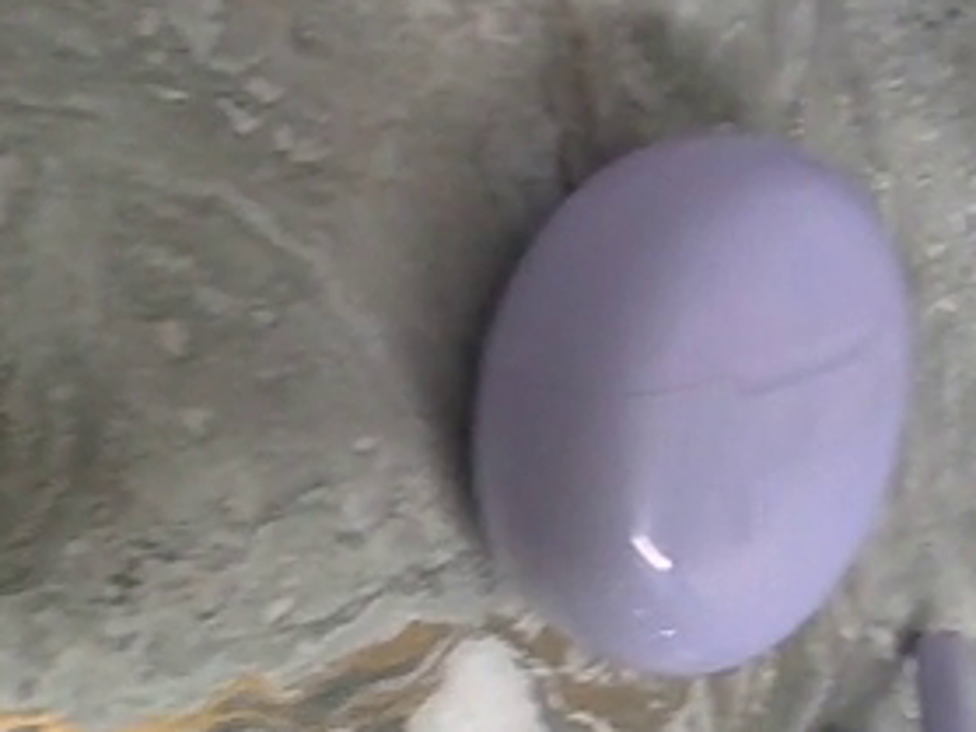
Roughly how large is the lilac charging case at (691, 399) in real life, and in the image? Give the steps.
Real size ≈ 4.7 cm
Opposite edges: (607, 655), (778, 140)
Size in the image = sqrt((778 - 607)^2 + (655 - 140)^2) = 543 px
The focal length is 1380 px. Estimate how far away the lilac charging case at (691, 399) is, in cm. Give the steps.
Depth = focal length * real size / size in the image = 1380 * 4.7 / 543 = 11.9 cm
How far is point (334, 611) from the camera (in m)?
0.12
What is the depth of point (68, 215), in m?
0.10
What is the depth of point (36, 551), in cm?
9.9
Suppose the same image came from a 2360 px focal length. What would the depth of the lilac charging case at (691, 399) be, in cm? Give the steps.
Depth = focal length * real size / size in the image = 2360 * 4.7 / 543 = 20.4 cm
